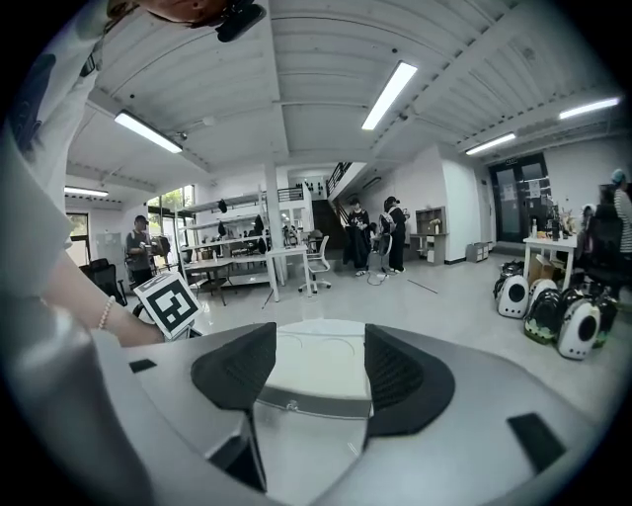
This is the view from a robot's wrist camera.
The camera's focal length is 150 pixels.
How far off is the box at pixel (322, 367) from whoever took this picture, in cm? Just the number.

21.7

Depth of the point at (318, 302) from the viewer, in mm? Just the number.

2043

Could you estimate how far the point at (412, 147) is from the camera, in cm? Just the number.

289.6

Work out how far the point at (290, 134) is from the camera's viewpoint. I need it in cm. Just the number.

241.1

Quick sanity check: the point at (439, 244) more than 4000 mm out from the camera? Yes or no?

No.

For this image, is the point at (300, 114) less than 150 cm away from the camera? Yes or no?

No.

